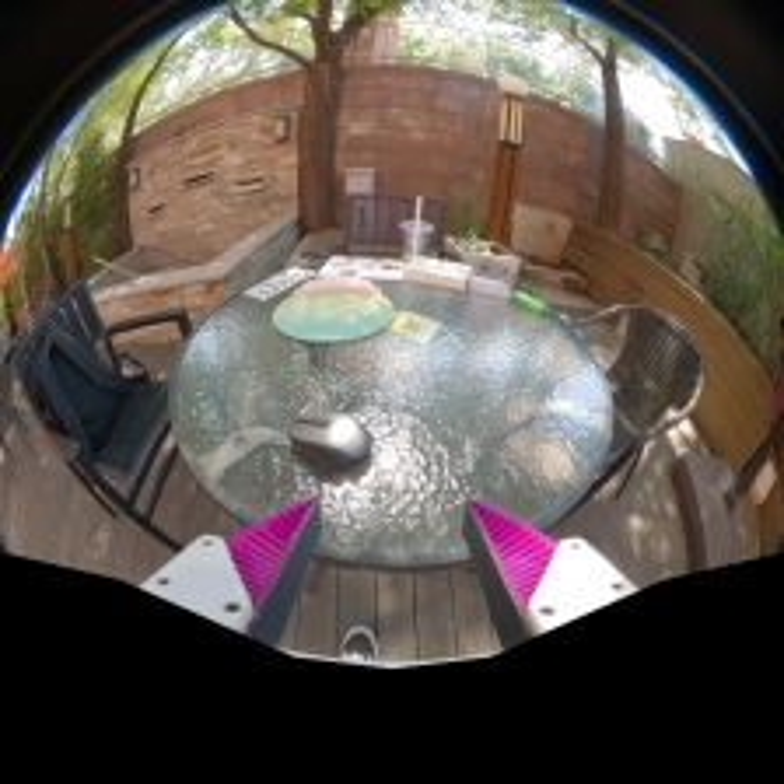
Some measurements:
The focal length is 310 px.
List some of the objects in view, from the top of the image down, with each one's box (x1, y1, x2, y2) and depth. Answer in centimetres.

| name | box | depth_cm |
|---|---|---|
| white box | [343, 168, 374, 192] | 273.7 |
| black outdoor chair | [312, 192, 452, 266] | 130.4 |
| clear plastic cup | [399, 220, 434, 262] | 74.2 |
| white box | [402, 256, 472, 290] | 69.1 |
| green marker | [511, 290, 550, 315] | 64.3 |
| yellow card | [388, 312, 441, 343] | 53.6 |
| gray computer mouse | [287, 410, 371, 480] | 29.9 |

